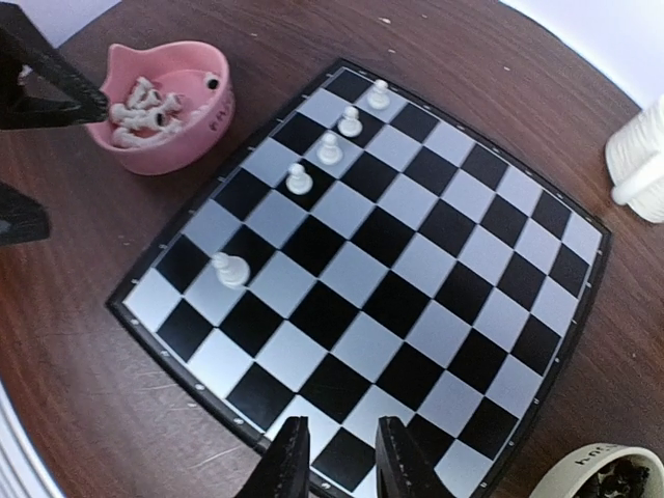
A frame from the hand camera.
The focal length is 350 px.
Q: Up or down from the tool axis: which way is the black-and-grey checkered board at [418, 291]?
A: Go down.
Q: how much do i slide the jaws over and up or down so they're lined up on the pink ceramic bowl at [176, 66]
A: Shift 6.2 inches left and 5.1 inches up.
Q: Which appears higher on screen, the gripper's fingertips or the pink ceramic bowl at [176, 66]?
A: In the picture, the pink ceramic bowl at [176, 66] appears higher than the gripper's fingertips.
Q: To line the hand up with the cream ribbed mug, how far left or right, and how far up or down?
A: Roughly 10.2 inches right and 2.9 inches up.
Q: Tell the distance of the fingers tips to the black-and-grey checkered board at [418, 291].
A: Close to 5.3 inches.
